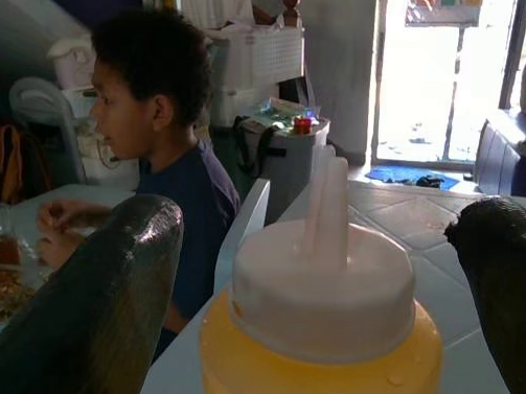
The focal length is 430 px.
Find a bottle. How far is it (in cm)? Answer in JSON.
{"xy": [320, 345], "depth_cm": 7.3}
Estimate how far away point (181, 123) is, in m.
0.729
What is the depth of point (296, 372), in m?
0.072
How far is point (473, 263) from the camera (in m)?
0.092
